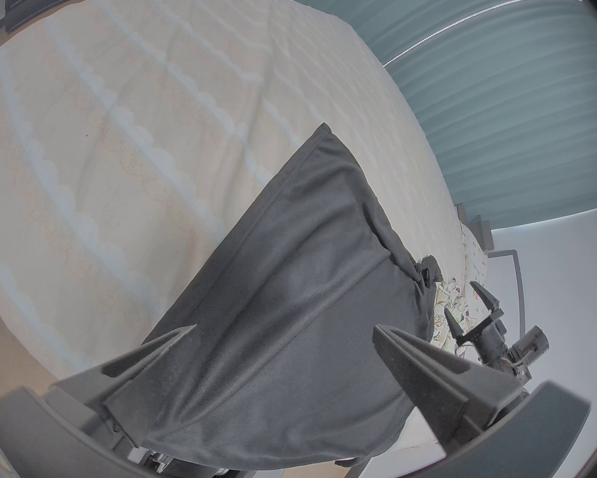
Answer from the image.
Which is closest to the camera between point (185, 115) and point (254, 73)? Point (185, 115)
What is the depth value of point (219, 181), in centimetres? 14.7cm
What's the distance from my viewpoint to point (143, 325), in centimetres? 9.8cm
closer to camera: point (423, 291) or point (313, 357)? Point (313, 357)
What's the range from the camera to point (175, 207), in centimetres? 12.4cm
